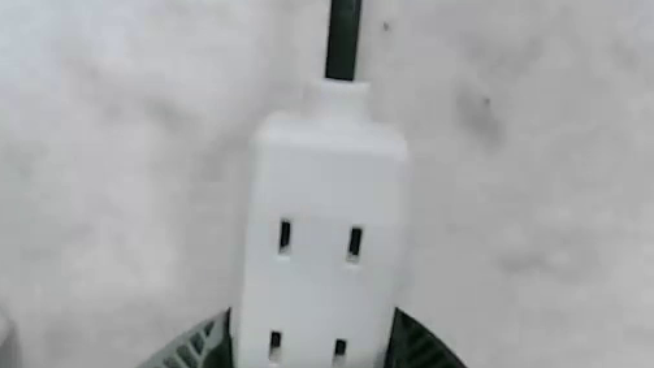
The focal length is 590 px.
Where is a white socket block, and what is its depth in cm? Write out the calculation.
Pixel: (325, 220)
Edges: (247, 225), (404, 240)
Span in the image = √((404 − 247)² + (240 − 225)²) = 158 px
Actual span ≈ 2.6 cm
Depth = focal length × actual span ÷ span in the image = 590 × 2.6 ÷ 158 = 9.7 cm
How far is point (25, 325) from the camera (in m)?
0.15
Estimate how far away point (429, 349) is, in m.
0.11
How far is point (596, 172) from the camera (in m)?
0.12
